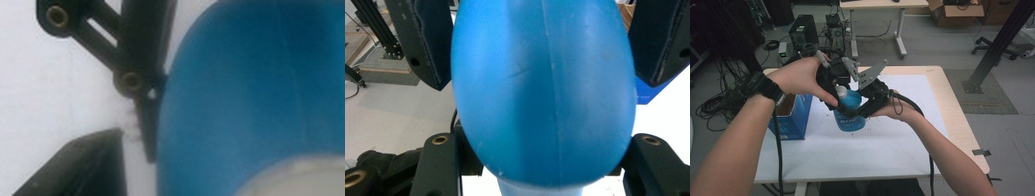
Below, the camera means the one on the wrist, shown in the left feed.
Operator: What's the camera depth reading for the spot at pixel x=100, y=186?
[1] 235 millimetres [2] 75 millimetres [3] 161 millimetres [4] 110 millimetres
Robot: 4
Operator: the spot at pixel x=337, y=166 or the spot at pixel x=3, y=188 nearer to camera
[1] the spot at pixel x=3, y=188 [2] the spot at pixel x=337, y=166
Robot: 2
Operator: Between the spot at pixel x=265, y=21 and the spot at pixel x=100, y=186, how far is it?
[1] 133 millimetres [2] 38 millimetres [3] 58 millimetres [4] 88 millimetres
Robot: 3
